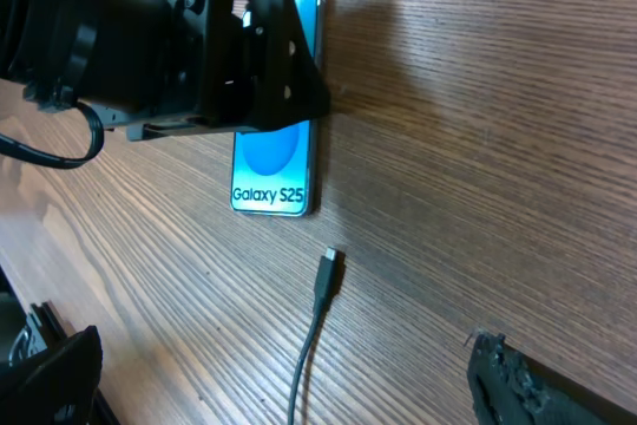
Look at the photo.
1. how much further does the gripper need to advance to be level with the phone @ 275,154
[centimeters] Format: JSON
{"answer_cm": 16.9}
